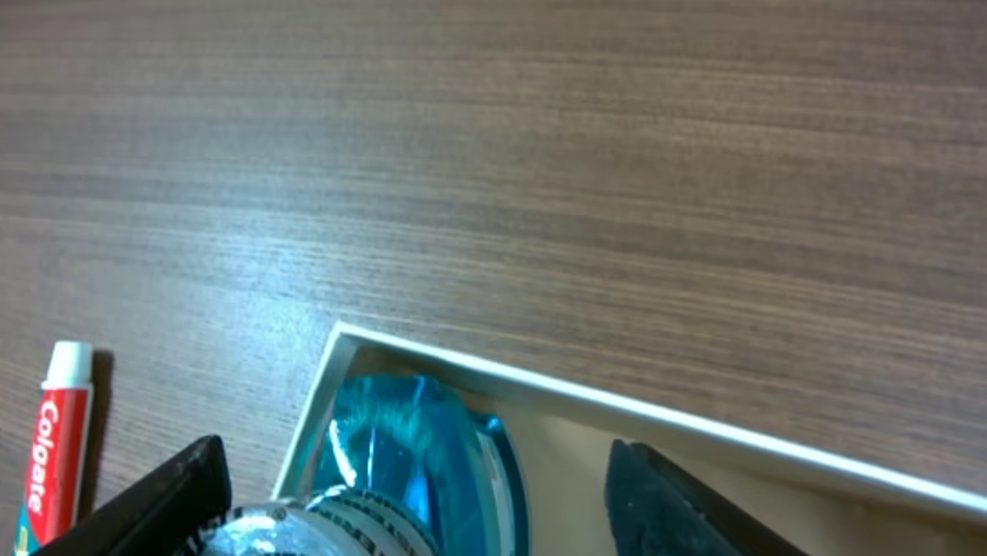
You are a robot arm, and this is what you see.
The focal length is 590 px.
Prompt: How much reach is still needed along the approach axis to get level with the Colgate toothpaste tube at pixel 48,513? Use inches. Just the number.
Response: 4.4

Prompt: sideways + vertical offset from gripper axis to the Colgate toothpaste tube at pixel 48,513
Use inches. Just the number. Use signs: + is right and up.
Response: (-6.6, -5.4)

